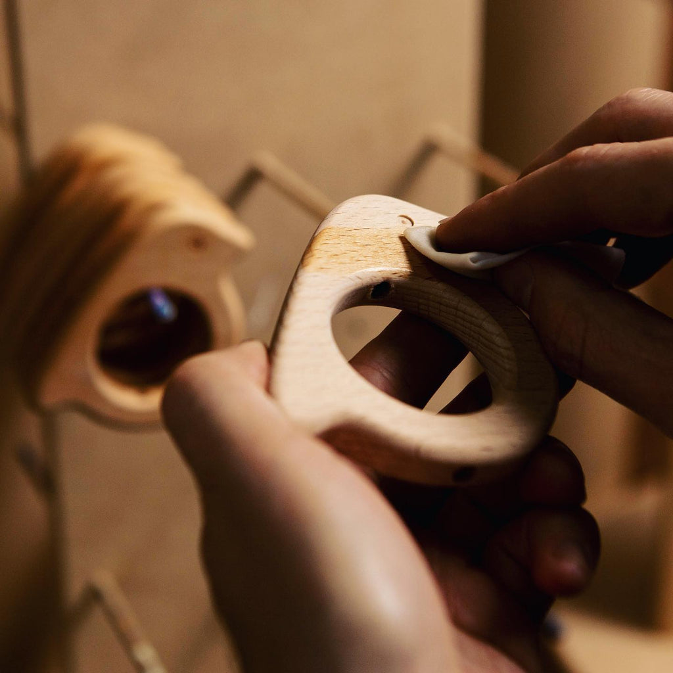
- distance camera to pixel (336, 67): 0.50 m
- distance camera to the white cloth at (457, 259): 0.28 m
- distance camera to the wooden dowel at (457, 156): 0.52 m
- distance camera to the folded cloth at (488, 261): 0.28 m
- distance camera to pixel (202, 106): 0.49 m
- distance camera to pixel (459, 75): 0.53 m
